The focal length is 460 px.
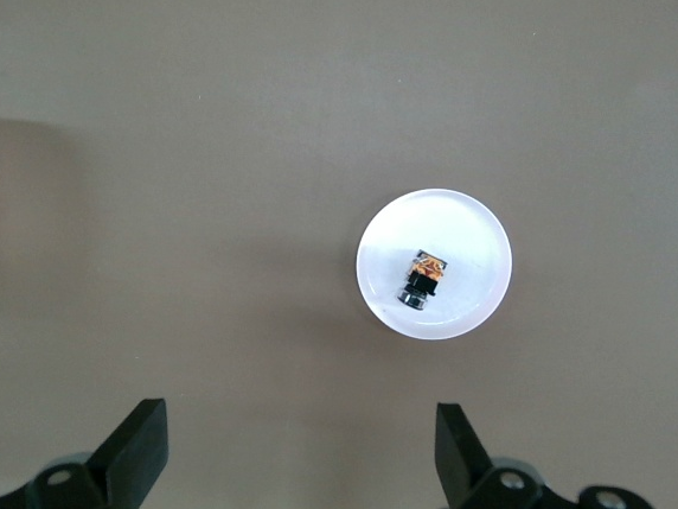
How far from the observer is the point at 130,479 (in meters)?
0.124

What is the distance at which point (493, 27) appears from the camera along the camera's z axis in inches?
20.57

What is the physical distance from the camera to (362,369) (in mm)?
596

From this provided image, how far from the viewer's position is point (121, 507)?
4.67 inches

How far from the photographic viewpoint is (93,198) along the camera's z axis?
1.905ft

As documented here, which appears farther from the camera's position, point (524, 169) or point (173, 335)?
point (173, 335)

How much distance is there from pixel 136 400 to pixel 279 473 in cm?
21.6

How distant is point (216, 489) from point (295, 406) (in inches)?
6.59

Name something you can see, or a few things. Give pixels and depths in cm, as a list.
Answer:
- plate (475, 239): 55.6 cm

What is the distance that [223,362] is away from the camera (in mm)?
604

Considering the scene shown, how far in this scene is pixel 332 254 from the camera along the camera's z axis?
57.5 cm

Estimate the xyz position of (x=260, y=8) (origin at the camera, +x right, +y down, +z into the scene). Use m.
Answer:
(-0.093, -0.290, 0.533)

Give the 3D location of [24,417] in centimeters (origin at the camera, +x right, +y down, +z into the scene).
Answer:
(-43.6, 22.5, 63.1)

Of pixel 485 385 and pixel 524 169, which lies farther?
pixel 485 385

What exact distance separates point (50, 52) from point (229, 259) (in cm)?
33.6

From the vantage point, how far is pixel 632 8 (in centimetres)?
51.1

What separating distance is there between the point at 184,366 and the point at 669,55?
69.8 centimetres
